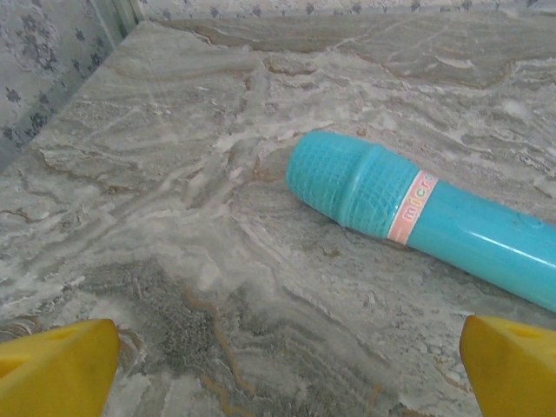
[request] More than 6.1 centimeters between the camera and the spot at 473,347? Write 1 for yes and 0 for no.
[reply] 1
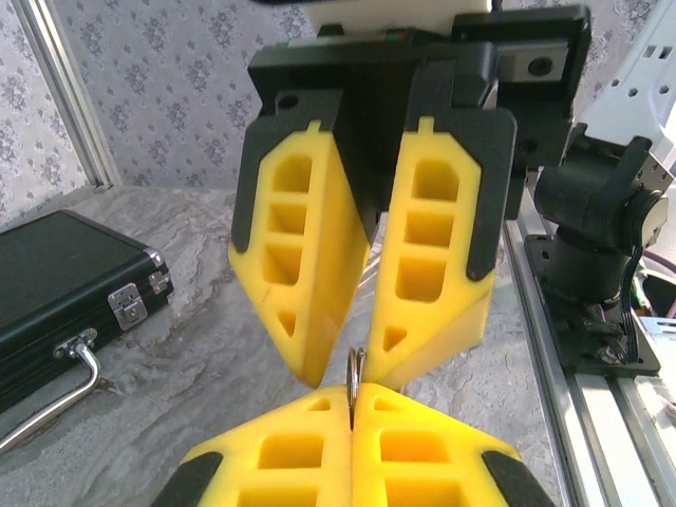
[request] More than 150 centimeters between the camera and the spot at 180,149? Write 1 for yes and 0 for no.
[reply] 0
